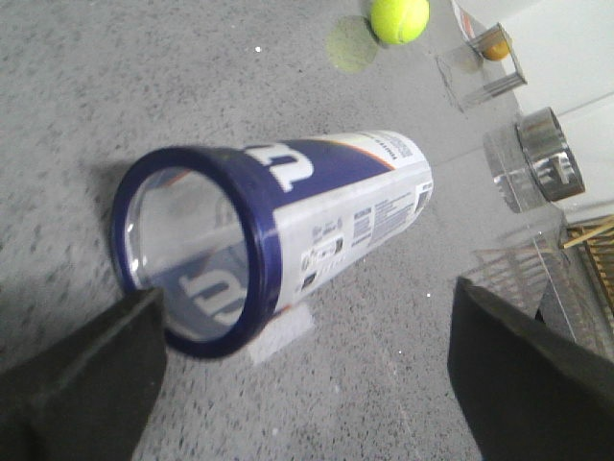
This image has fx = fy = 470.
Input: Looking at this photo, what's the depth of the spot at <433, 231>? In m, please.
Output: About 0.494 m.
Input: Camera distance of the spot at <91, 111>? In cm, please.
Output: About 21.0 cm.
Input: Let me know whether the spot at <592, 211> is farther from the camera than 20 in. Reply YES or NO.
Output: YES.
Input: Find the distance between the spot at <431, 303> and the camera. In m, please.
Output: About 0.431 m.
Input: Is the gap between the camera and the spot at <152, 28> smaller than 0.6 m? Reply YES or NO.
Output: YES.
